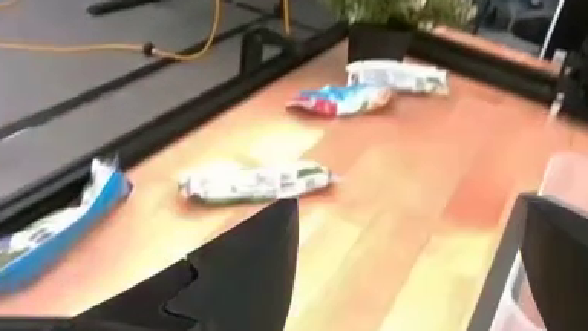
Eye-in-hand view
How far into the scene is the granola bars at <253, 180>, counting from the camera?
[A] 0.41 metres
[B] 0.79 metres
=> [A] 0.41 metres
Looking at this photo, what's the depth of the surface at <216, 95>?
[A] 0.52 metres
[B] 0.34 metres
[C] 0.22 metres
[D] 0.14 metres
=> [A] 0.52 metres
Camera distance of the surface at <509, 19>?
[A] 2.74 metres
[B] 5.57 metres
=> [A] 2.74 metres
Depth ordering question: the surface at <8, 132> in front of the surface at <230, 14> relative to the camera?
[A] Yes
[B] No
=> [A] Yes
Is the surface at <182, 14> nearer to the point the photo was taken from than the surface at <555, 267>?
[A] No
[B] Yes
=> [A] No
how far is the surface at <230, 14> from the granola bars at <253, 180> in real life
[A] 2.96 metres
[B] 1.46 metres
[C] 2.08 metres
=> [A] 2.96 metres
